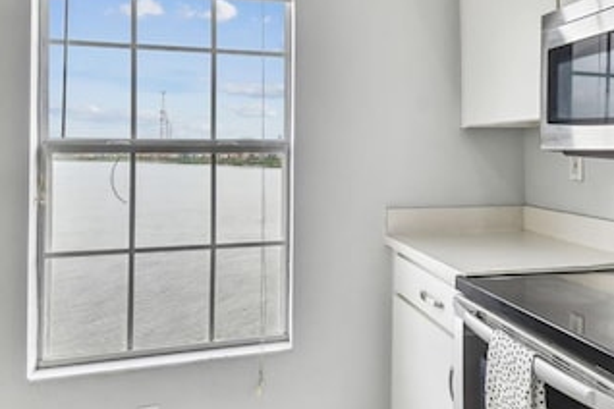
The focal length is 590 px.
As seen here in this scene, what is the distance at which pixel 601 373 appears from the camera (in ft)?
3.39

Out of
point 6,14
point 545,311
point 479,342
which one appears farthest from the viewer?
point 6,14

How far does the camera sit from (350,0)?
225cm

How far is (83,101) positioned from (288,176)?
2.51 feet

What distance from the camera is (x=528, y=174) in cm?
241

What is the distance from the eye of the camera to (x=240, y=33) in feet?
7.20

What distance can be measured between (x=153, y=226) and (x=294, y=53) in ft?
2.70

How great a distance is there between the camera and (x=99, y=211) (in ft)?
7.08

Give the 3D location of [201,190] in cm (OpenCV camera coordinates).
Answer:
(-38, -6, 223)

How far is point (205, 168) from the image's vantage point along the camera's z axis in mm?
2227

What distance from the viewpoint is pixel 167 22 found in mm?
2128

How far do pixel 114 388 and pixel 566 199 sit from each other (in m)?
1.75

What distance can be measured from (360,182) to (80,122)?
103 centimetres

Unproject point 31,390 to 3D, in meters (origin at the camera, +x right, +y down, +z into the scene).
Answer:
(-0.90, 0.60, 2.12)

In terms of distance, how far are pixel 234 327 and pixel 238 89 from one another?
2.90ft

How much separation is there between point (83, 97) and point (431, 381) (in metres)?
1.51

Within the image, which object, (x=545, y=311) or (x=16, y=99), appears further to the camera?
(x=16, y=99)

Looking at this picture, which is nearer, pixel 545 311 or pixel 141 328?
pixel 545 311

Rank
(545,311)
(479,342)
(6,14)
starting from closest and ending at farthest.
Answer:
(545,311), (479,342), (6,14)

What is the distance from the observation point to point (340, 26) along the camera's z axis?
2247mm

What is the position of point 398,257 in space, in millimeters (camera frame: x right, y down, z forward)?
(359, 199, 2265)

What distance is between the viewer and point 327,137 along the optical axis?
2.28 m

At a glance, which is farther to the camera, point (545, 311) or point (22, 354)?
point (22, 354)
